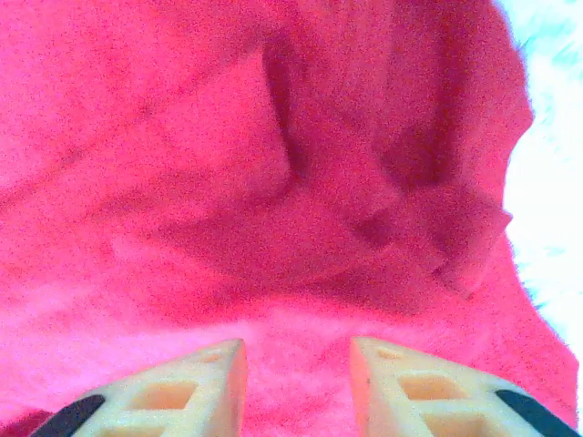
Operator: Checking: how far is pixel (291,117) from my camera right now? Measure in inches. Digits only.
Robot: 4.4
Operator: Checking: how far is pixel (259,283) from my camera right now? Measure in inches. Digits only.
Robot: 4.5
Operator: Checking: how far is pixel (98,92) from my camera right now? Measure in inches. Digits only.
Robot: 4.3
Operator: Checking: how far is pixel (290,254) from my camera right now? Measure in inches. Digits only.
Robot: 4.5
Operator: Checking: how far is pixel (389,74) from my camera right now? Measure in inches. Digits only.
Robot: 4.9
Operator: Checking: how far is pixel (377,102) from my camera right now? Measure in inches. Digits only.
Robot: 4.4
